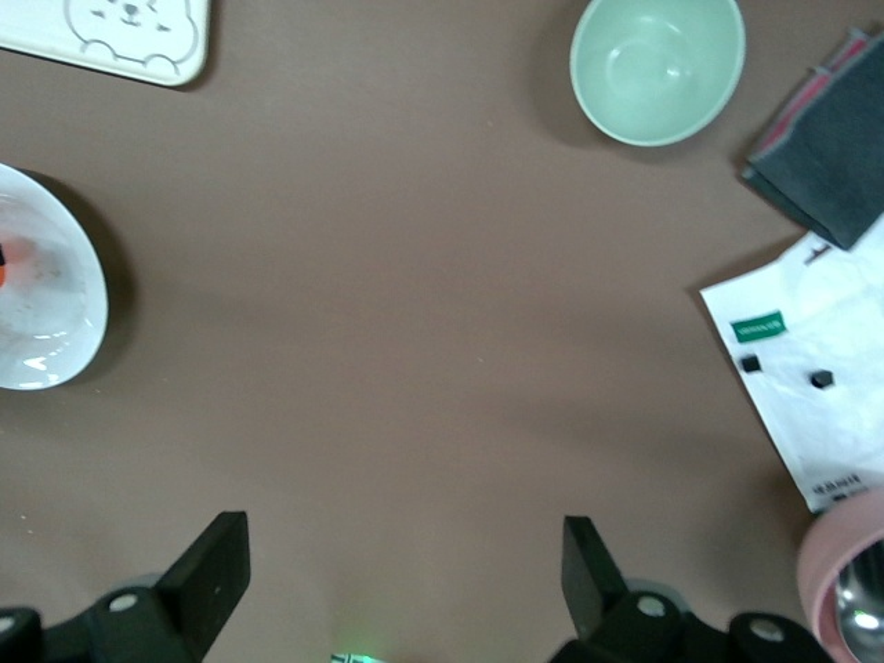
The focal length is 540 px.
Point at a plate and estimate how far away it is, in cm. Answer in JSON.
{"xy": [53, 293], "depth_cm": 53.1}
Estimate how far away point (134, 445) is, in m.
0.586
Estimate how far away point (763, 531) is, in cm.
54.2
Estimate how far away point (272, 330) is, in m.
0.529
